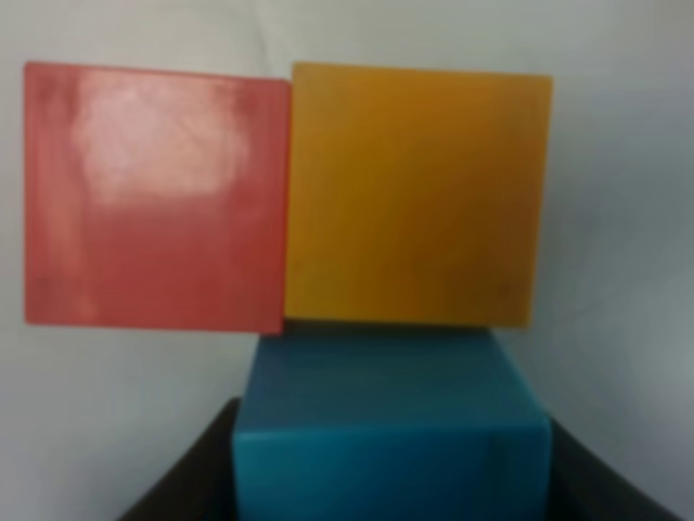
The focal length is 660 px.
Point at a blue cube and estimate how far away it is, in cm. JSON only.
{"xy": [413, 426], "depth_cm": 9.0}
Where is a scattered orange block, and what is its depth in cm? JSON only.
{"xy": [418, 168], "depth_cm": 10.2}
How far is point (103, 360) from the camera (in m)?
0.143
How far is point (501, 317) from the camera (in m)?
0.108
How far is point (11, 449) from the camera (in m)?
0.146
